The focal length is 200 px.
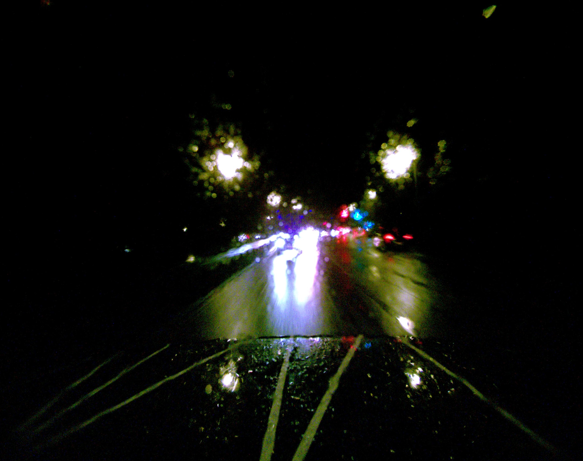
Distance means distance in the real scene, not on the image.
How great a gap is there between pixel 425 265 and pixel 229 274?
21.7 meters

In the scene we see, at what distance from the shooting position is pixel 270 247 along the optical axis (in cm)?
1792

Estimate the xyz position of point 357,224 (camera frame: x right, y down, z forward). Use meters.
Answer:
(18.17, -2.44, 56.89)

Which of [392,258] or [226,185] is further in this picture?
[226,185]

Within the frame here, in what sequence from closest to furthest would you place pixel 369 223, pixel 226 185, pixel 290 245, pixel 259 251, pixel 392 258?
pixel 392 258 → pixel 290 245 → pixel 259 251 → pixel 226 185 → pixel 369 223

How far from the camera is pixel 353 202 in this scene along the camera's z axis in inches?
2235

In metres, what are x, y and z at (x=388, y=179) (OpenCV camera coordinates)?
(15.14, -8.36, 32.32)

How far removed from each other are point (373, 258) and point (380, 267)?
273cm

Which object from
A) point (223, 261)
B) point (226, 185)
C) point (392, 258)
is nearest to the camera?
point (223, 261)

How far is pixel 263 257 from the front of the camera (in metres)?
11.8

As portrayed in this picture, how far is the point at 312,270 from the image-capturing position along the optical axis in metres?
8.59

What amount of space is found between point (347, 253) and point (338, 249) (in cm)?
242

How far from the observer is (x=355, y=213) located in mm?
56963

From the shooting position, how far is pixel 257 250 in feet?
46.6

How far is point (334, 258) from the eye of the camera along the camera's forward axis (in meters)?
11.6

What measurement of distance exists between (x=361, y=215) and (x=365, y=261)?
40699mm

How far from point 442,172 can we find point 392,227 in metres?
18.0

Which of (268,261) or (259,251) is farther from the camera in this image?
(259,251)

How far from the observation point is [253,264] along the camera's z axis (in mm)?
9482

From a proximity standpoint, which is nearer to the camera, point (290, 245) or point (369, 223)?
point (290, 245)

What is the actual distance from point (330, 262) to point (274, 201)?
37.1 meters

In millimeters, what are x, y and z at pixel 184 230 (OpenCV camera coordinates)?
(-5658, -130, 10735)

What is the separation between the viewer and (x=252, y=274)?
7883 mm
